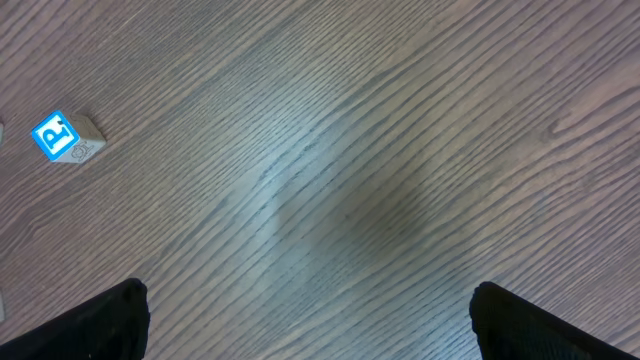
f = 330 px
- I'm about to grab the blue-faced cube located at [67, 138]. How wide is it in inches? Digits only.
= 1.6
